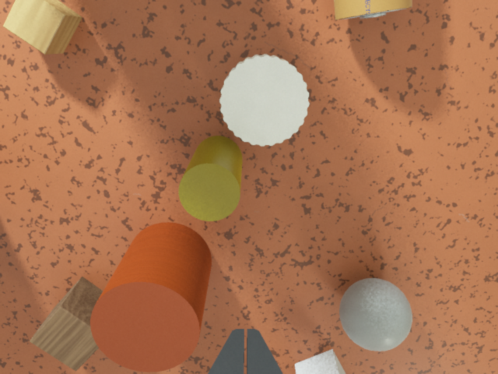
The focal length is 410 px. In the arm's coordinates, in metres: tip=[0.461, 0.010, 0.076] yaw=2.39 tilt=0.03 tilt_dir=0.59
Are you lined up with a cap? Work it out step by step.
Cap: pixel (264, 100)
Spot straight below the gripper: (248, 178)
Error right in the image ≈ 0.008 m
Error up in the image ≈ 0.046 m
Image right, in the arm's axes = (cos(yaw), sin(yaw)) = (cos(2.39), sin(2.39)) = (-0.731, 0.683)
Image up, in the arm's axes = (-sin(yaw), cos(yaw)) = (-0.683, -0.731)
Move = error right × image right + error up × image up = 0.008 × (-0.731, 0.683) + 0.046 × (-0.683, -0.731) = (-0.037, -0.028) m
Goal = tip + move = (0.461, 0.010) + (-0.037, -0.028) = (0.424, -0.018) m
Distance to move = √((-0.037)² + (-0.028)²) = 0.046 m
Lined up (within 0.02 m)? 0.046 ≥ 0.02, so no
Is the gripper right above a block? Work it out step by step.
Block: pixel (43, 24)
Spot straight below the gripper: (248, 178)
Error right in the image ≈ -0.091 m
Error up in the image ≈ 0.078 m
Image right, in the arm's axes = (cos(yaw), sin(yaw)) = (cos(2.39), sin(2.39)) = (-0.731, 0.683)
Image up, in the arm's axes = (-sin(yaw), cos(yaw)) = (-0.683, -0.731)
Move = error right × image right + error up × image up = -0.091 × (-0.731, 0.683) + 0.078 × (-0.683, -0.731) = (0.013, -0.119) m
Goal = tip + move = (0.461, 0.010) + (0.013, -0.119) = (0.474, -0.109) m
Distance to move = √(0.013² + (-0.119)²) = 0.120 m
Lined up (within 0.02 m)? 0.120 ≥ 0.02, so no
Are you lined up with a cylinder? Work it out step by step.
Cylinder: pixel (212, 179)
Spot straight below the gripper: (248, 178)
Error right in the image ≈ -0.014 m
Error up in the image ≈ 0.017 m
Image right, in the arm's axes = (cos(yaw), sin(yaw)) = (cos(2.39), sin(2.39)) = (-0.731, 0.683)
Image up, in the arm's axes = (-sin(yaw), cos(yaw)) = (-0.683, -0.731)
Move = error right × image right + error up × image up = -0.014 × (-0.731, 0.683) + 0.017 × (-0.683, -0.731) = (-0.001, -0.022) m
Goal = tip + move = (0.461, 0.010) + (-0.001, -0.022) = (0.460, -0.012) m
Distance to move = √((-0.001)² + (-0.022)²) = 0.022 m
Lined up (within 0.02 m)? 0.022 ≥ 0.02, so no
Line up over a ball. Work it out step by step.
Ball: pixel (375, 314)
Spot straight below the gripper: (248, 178)
Error right in the image ≈ 0.068 m
Error up in the image ≈ -0.064 m
Image right, in the arm's axes = (cos(yaw), sin(yaw)) = (cos(2.39), sin(2.39)) = (-0.731, 0.683)
Image up, in the arm's axes = (-sin(yaw), cos(yaw)) = (-0.683, -0.731)
Move = error right × image right + error up × image up = 0.068 × (-0.731, 0.683) + (-0.064) × (-0.683, -0.731) = (-0.006, 0.093) m
Goal = tip + move = (0.461, 0.010) + (-0.006, 0.093) = (0.455, 0.103) m
Distance to move = √((-0.006)² + 0.093²) = 0.093 m
Lined up already (within 0.02 m)? 0.093 ≥ 0.02, so no
